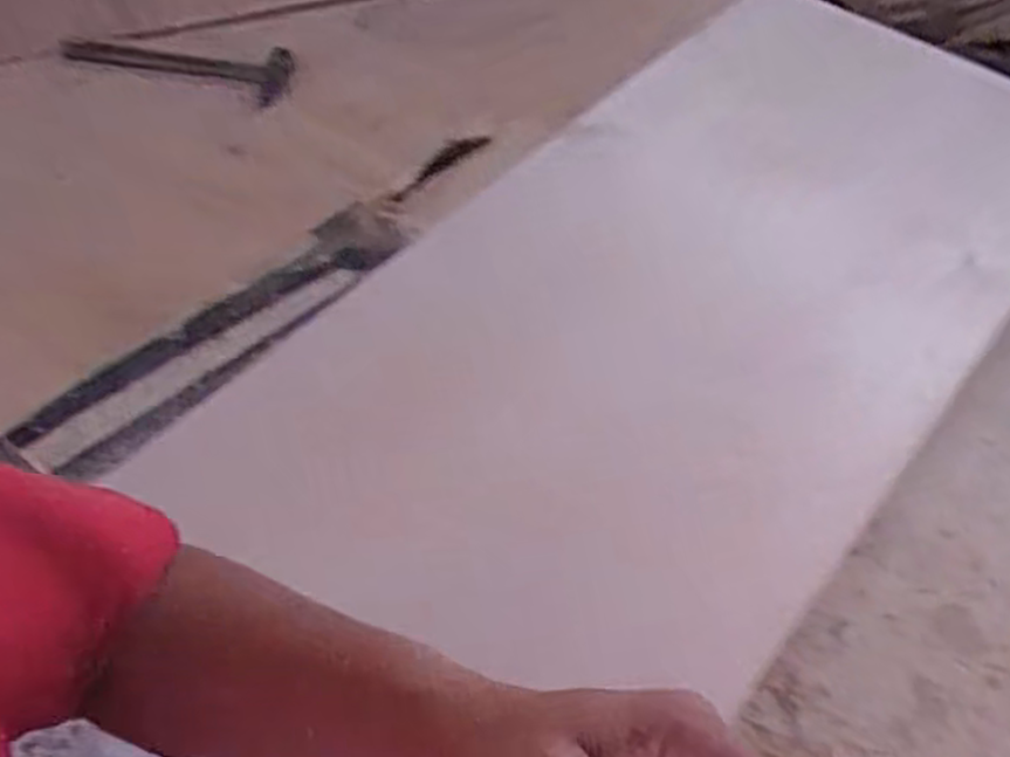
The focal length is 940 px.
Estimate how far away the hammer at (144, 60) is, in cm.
113.8
